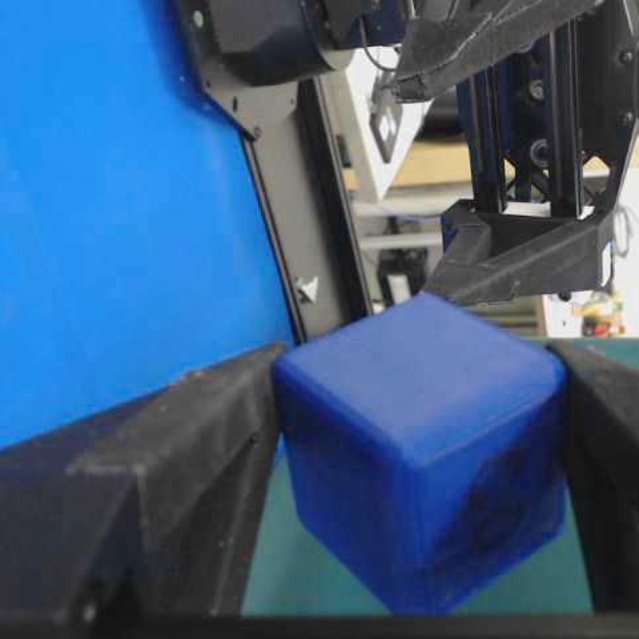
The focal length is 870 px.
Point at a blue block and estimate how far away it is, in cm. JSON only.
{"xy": [422, 416], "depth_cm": 12.9}
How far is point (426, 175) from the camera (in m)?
2.839
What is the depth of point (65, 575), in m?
0.082
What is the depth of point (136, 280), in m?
0.567
